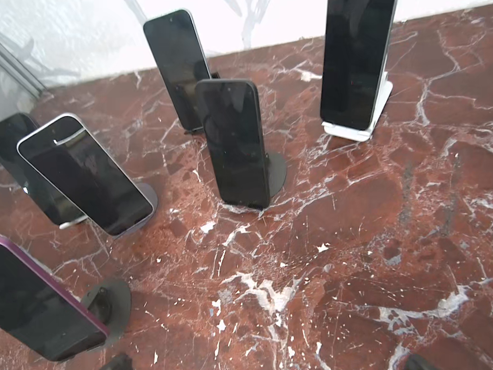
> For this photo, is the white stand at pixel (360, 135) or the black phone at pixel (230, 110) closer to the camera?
the black phone
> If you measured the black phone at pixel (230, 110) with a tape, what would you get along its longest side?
14.4 centimetres
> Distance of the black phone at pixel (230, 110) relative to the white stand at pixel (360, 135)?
18.6 centimetres
